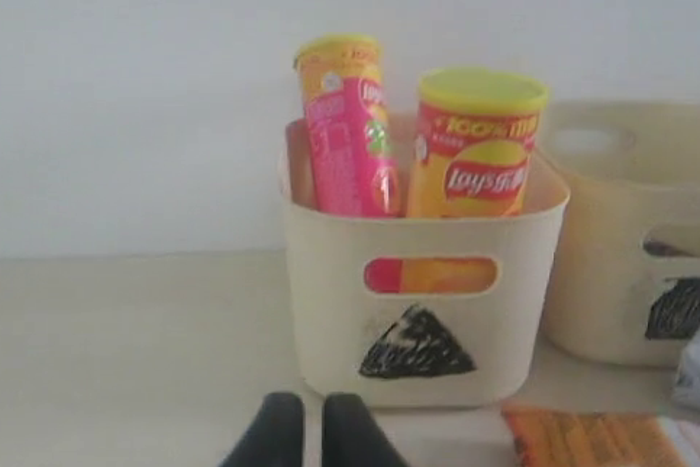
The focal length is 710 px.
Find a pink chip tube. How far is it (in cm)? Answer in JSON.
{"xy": [350, 128], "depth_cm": 54.3}
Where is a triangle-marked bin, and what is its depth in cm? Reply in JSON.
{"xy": [326, 311], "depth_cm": 43.9}
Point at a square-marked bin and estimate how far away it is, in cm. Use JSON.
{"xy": [616, 303], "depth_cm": 47.8}
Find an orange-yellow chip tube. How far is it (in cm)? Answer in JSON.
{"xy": [471, 151], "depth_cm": 38.2}
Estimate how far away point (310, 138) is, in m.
0.56
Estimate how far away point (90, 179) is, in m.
0.66
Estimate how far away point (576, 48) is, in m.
0.63
